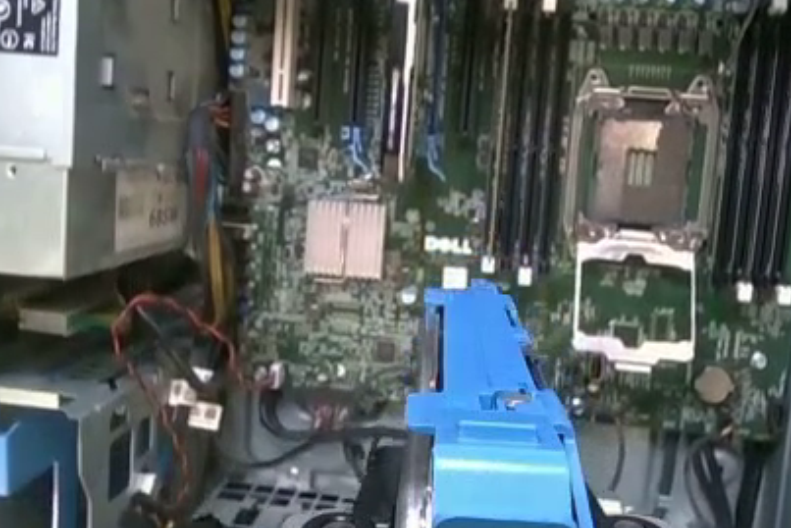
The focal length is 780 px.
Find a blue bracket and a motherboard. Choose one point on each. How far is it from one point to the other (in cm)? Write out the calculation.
Blue bracket: pixel (511, 487), depth ≈ 10.4 cm
Motherboard: pixel (546, 89), depth ≈ 42.4 cm
Gap across the image ≈ 13.2 cm
Depth gap = 42.4 - 10.4 = 32.0 cm
Total distance = √(gap across the image² + depth gap²) = √(13.2² + 32.0²) = 34.6 cm
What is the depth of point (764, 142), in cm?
42.0
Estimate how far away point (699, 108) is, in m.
0.418
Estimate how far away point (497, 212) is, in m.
0.433
